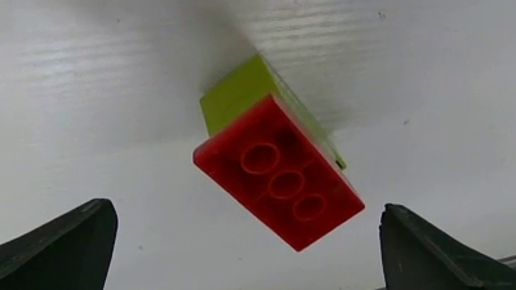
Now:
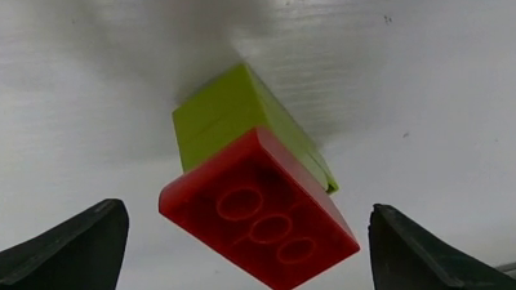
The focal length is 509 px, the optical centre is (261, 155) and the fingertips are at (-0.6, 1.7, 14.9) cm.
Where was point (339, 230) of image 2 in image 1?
[344, 186]
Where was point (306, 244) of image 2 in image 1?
[317, 201]
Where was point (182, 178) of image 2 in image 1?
[211, 138]
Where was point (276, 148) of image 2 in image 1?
[289, 112]
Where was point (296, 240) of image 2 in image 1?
[308, 196]
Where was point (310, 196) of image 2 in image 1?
[319, 154]
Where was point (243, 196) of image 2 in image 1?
[263, 151]
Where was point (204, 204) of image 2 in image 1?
[230, 157]
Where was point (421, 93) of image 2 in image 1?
[417, 83]
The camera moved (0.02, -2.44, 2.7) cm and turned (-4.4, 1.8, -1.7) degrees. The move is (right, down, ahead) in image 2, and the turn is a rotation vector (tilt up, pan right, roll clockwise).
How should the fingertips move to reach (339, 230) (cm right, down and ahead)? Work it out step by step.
Same point in image 1: (344, 186)
Lens distortion: small
Corrected for the turn = (344, 186) rotated by (4.4, -1.8, 1.7) degrees = (327, 149)
Shift in y = 149 − 230 = -81 px
Pixels from centre = 149 − 155 = -6 px
Depth = (focal length × move down − pixels from centre × move ahead) / shift = (509 × (-2.44) − (-6) × 2.7) / (-81) = (-1241.96 − (-16.2)) / (-81) = -1225.76 / (-81) = 15.1 cm
Right of the camera = (x − centre x) × depth / focal length = (339 − 261) × 15.1 / 509 = 2.3 cm
Down from the camera = (y − centre y) × depth / focal length = (230 − 155) × 15.1 / 509 = 2.2 cm
Offset = (right, down, depth) − fingertips = (2.3, 2.2, 15.1) − (-0.6, 1.7, 14.9) = (2.9, 0.5, 0.2) cm
Would closing now pinch that exact spot? maybe
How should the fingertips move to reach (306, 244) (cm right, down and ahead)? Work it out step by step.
Same point in image 1: (317, 201)
Lens distortion: small
Corrected for the turn = (317, 201) rotated by (4.4, -1.8, 1.7) degrees = (300, 163)
Shift in y = 163 − 244 = -81 px
Pixels from centre = 163 − 155 = 8 px
Depth = (focal length × move down − pixels from centre × move ahead) / shift = (509 × (-2.44) − 8 × 2.7) / (-81) = (-1241.96 − 21.6) / (-81) = -1263.56 / (-81) = 15.6 cm
Right of the camera = (x − centre x) × depth / focal length = (306 − 261) × 15.6 / 509 = 1.4 cm
Down from the camera = (y − centre y) × depth / focal length = (244 − 155) × 15.6 / 509 = 2.7 cm
Offset = (right, down, depth) − fingertips = (1.4, 2.7, 15.6) − (-0.6, 1.7, 14.9) = (2.0, 1.0, 0.7) cm
Would closing now pinch that exact spot? maybe
